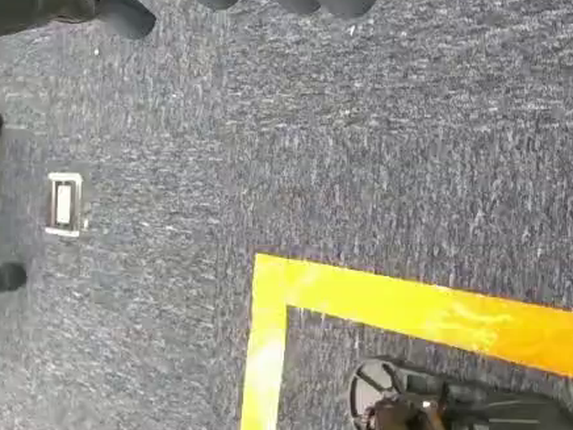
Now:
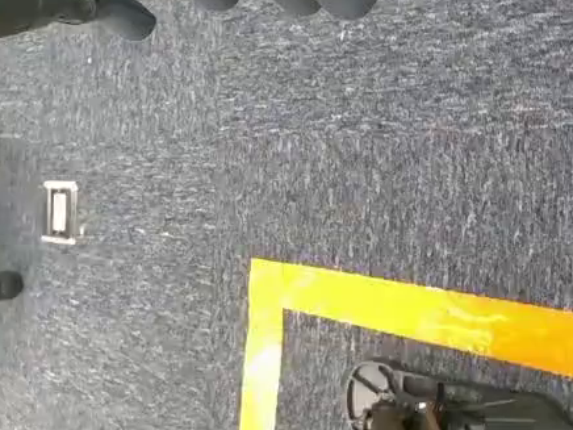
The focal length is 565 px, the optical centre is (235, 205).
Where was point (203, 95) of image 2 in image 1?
[209, 89]
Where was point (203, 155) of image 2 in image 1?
[208, 149]
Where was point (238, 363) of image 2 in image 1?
[241, 358]
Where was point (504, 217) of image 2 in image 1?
[512, 216]
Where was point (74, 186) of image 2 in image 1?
[78, 178]
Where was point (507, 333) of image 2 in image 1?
[513, 333]
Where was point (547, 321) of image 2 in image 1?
[554, 322]
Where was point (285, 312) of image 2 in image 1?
[289, 308]
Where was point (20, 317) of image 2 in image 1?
[22, 309]
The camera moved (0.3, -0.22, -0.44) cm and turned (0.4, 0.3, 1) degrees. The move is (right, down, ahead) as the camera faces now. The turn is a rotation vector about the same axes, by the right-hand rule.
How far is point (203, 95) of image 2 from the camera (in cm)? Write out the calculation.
Same point in image 1: (209, 89)
Lens distortion: small
Without the rotation = (209, 89) rotated by (-0.4, -0.3, -1) degrees = (204, 94)
Disparity in x = 204 - 203 = 1 px, too small to triangulate
Estimated depth: about 82.3 cm
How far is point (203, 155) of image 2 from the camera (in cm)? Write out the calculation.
Same point in image 1: (208, 149)
Lens distortion: small
Without the rotation = (208, 149) rotated by (-0.4, -0.3, -1) degrees = (204, 153)
Disparity in y = 153 - 155 = -2 px, too small to triangulate
Estimated depth: about 82.3 cm
